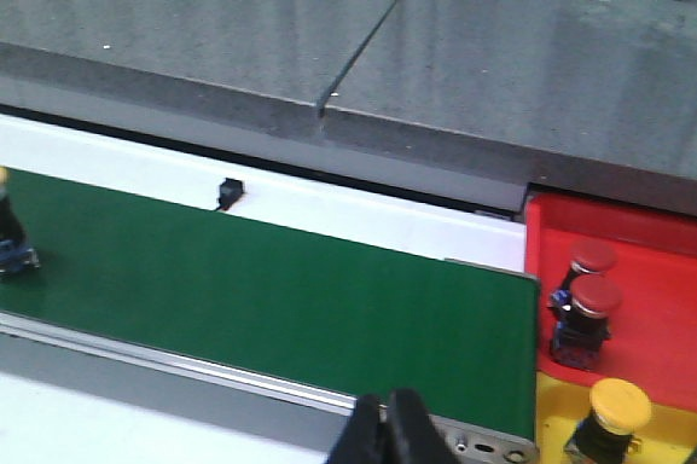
Would you mind estimating how wide the red button near (597, 293) is, in centimeters? No need to be exact.

It's about 4 cm across.

Who's farther from the camera here, the red tray or the red button near (597, 293)?

That's the red tray.

Estimate the distance between the camera and the yellow button near (621, 404). Answer in centimeters. No need to be exact.

37 cm, roughly.

